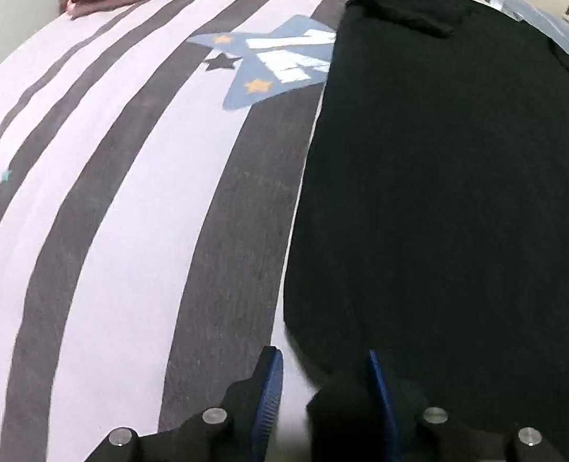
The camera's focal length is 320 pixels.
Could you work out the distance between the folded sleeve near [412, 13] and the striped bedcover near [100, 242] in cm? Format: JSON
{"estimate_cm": 36.4}
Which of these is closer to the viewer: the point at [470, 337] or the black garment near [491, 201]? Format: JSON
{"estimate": "point at [470, 337]"}
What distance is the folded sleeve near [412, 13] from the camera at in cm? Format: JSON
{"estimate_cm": 27.6}
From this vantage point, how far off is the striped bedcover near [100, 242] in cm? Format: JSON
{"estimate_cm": 14.9}
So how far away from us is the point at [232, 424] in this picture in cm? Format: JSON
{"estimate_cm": 7.1}
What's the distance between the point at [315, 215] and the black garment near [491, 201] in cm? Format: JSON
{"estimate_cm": 10.3}
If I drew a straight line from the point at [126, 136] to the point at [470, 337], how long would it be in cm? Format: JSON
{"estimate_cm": 23.1}
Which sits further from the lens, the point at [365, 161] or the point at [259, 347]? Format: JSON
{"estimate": "point at [365, 161]"}
